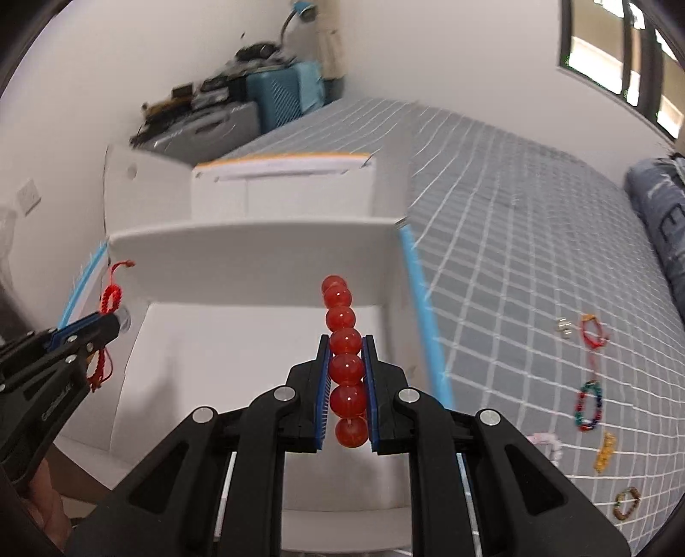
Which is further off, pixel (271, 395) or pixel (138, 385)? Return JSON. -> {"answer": "pixel (138, 385)"}
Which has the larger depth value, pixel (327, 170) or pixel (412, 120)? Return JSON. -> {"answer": "pixel (412, 120)"}
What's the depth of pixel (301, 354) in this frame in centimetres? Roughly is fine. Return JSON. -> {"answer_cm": 27}
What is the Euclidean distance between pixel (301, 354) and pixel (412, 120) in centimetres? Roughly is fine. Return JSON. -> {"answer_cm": 95}
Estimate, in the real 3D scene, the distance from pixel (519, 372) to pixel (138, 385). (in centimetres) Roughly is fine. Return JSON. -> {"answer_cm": 45}
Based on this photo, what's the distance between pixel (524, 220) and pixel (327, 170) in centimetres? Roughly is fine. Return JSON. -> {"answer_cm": 44}
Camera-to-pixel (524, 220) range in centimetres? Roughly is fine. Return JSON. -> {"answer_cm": 49}
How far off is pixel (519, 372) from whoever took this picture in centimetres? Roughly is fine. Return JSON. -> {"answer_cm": 24}
